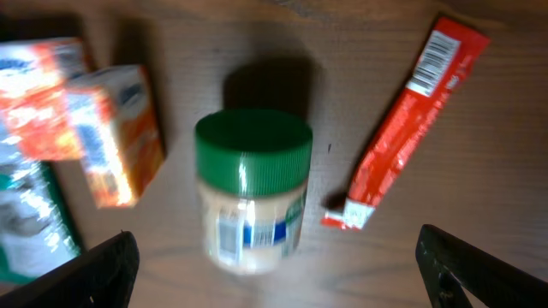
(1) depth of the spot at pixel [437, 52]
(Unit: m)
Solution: about 0.153 metres
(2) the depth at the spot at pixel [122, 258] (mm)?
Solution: about 87 millimetres
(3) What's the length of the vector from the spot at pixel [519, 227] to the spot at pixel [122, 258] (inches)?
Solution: about 10.7 inches
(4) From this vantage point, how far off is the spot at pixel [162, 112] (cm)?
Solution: about 19.1 centimetres
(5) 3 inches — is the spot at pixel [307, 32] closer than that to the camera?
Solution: no
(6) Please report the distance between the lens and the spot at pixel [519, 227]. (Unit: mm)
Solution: about 213 millimetres
